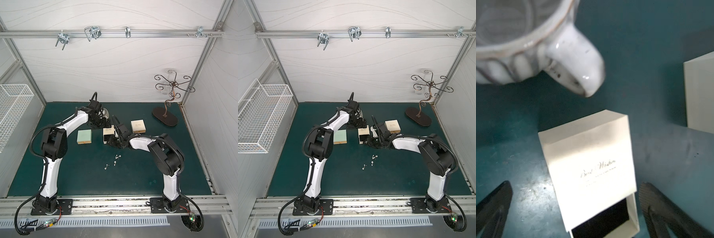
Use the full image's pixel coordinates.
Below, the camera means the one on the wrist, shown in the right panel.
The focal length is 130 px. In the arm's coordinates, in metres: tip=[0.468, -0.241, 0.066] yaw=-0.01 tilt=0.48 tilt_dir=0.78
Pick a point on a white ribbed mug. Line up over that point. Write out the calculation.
White ribbed mug: pixel (490, 51)
Where the gripper would land: (572, 182)
Offset right in the picture ≈ -0.041 m
Offset up in the picture ≈ 0.078 m
Picture right, in the arm's axes = (cos(yaw), sin(yaw)) = (cos(-0.01), sin(-0.01)) = (1.000, -0.010)
Picture up, in the arm's axes = (-sin(yaw), cos(yaw)) = (0.010, 1.000)
Move = offset right × picture right + offset up × picture up = -0.041 × (1.000, -0.010) + 0.078 × (0.010, 1.000) = (-0.040, 0.078) m
Goal = tip + move = (0.468, -0.241) + (-0.040, 0.078) = (0.428, -0.163) m
Length of the move = √((-0.040)² + 0.078²) = 0.088 m
Lined up already (within 0.02 m)? 0.088 ≥ 0.02, so no
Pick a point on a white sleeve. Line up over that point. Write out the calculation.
White sleeve: pixel (589, 164)
Where the gripper would land: (572, 182)
Offset right in the picture ≈ 0.015 m
Offset up in the picture ≈ 0.011 m
Picture right, in the arm's axes = (cos(yaw), sin(yaw)) = (cos(-0.01), sin(-0.01)) = (1.000, -0.010)
Picture up, in the arm's axes = (-sin(yaw), cos(yaw)) = (0.010, 1.000)
Move = offset right × picture right + offset up × picture up = 0.015 × (1.000, -0.010) + 0.011 × (0.010, 1.000) = (0.015, 0.011) m
Goal = tip + move = (0.468, -0.241) + (0.015, 0.011) = (0.483, -0.230) m
Length of the move = √(0.015² + 0.011²) = 0.019 m
Lined up already (within 0.02 m)? 0.019 < 0.02, so yes
